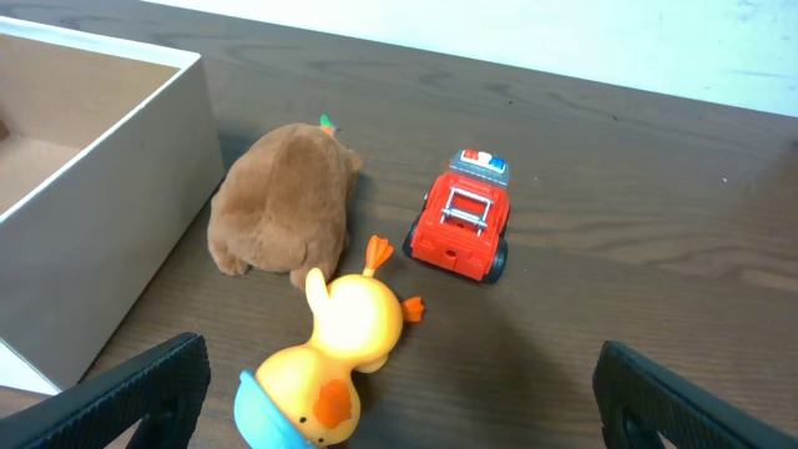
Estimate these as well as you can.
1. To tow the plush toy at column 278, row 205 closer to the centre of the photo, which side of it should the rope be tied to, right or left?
Right.
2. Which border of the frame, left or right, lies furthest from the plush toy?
Right.
